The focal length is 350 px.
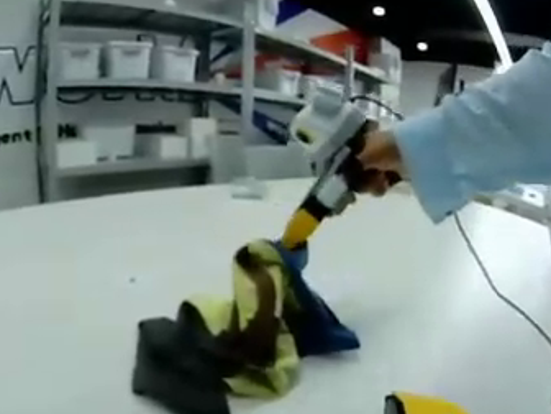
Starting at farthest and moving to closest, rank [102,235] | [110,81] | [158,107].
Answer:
[158,107]
[110,81]
[102,235]

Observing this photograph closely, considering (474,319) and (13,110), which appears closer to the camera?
(474,319)

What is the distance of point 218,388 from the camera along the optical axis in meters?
0.275

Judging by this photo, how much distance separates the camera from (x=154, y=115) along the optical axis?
2.803 meters

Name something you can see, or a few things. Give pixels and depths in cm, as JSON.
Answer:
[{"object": "crumpled garment", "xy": [236, 335], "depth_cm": 31.7}, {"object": "white table", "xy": [33, 329], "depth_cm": 32.2}]

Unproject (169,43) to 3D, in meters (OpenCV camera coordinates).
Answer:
(-0.854, -1.477, 2.763)

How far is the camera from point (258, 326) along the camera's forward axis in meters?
0.313

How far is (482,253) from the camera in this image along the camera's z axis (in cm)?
83.5

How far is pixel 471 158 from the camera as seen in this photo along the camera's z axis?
0.351 m

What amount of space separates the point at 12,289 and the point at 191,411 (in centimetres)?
35.4

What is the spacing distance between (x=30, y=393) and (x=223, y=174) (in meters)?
1.965

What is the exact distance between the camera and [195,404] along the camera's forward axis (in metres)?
0.252

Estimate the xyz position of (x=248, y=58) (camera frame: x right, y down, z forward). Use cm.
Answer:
(-16.0, -117.2, 258.1)

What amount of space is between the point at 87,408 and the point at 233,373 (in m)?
0.140

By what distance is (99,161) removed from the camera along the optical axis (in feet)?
6.520

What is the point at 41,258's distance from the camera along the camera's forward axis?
514 millimetres

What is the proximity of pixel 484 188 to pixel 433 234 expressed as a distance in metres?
0.644

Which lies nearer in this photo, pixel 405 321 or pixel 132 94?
pixel 405 321
